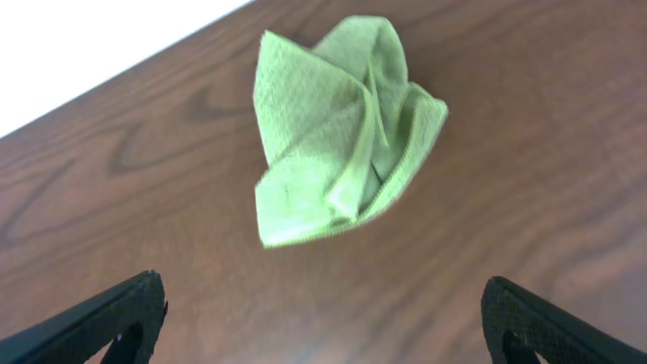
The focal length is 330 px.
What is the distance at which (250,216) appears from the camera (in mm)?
273

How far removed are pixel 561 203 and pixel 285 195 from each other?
7.89 inches

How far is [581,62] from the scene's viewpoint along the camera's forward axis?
254 mm

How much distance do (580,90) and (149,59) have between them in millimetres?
387

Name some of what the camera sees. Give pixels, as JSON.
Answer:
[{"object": "cloth", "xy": [344, 131]}]

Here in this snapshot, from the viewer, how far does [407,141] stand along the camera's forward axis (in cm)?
23.9

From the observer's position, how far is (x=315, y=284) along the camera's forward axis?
25.2 cm

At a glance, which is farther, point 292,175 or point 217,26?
point 217,26

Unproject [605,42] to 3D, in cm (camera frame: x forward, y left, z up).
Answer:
(25.4, -22.2, 10.8)

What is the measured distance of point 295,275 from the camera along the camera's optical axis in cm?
25.6

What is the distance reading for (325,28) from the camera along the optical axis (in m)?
0.300

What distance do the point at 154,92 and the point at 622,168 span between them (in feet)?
1.300

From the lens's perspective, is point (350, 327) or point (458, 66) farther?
point (458, 66)

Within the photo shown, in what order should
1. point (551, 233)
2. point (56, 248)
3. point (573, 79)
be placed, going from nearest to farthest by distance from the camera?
1. point (551, 233)
2. point (573, 79)
3. point (56, 248)

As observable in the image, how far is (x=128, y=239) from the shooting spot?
0.288 metres

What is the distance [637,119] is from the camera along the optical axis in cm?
23.8

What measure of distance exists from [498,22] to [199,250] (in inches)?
12.40

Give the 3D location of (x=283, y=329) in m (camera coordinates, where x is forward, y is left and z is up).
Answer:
(0.248, 0.028, -0.113)
